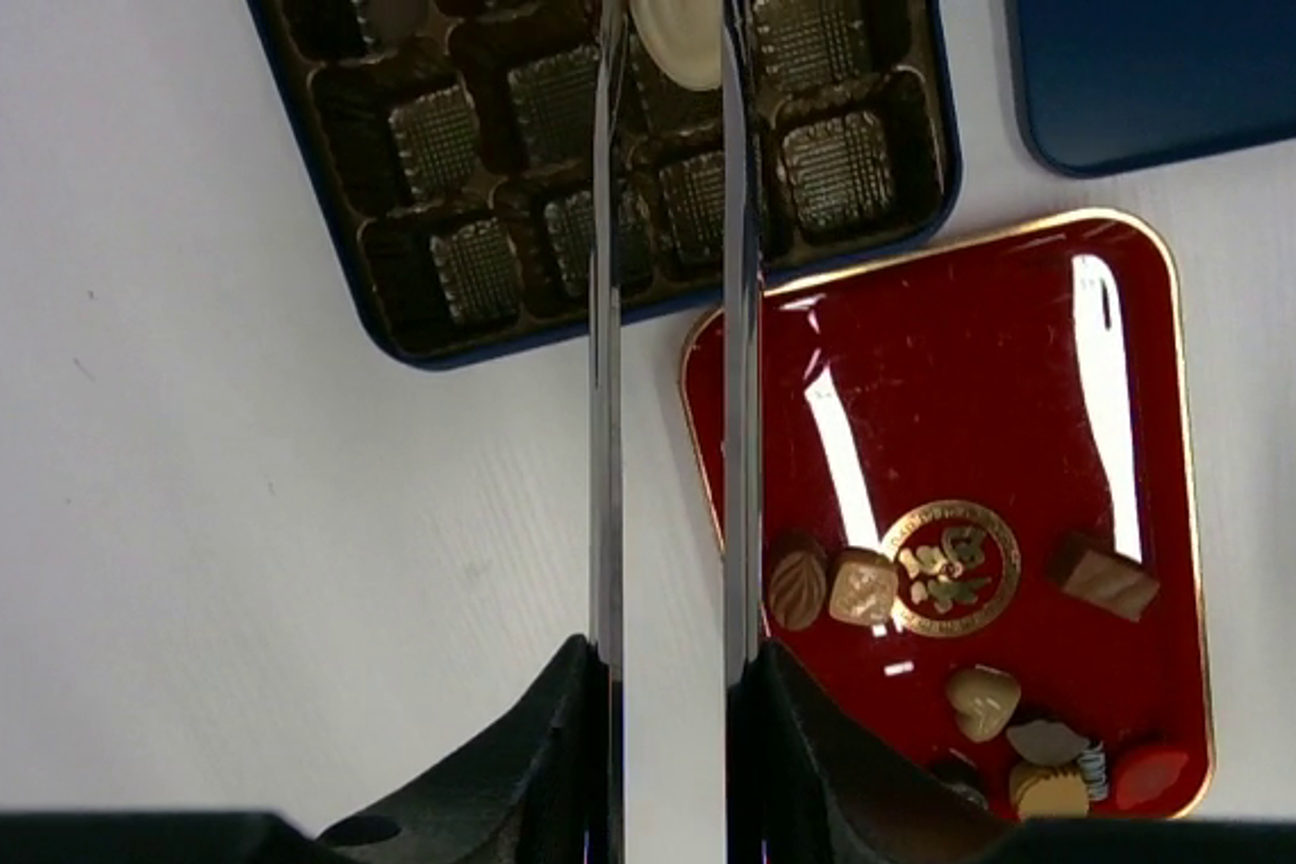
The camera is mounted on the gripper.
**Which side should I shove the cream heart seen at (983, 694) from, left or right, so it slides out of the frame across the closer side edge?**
Left.

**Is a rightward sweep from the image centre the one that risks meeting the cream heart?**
Yes.

